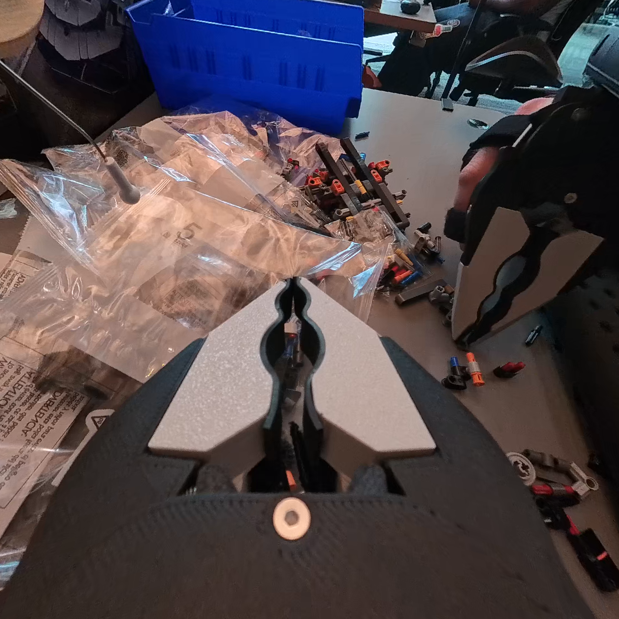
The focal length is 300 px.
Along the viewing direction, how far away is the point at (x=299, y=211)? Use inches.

I'd say 11.3 in.

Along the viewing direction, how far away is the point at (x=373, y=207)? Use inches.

I'd say 11.9 in.

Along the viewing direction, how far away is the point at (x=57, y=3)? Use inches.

I'd say 11.2 in.

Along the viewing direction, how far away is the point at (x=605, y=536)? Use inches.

I'd say 7.1 in.

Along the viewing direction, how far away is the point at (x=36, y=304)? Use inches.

I'd say 6.7 in.

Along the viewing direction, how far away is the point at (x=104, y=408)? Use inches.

I'd say 7.0 in.

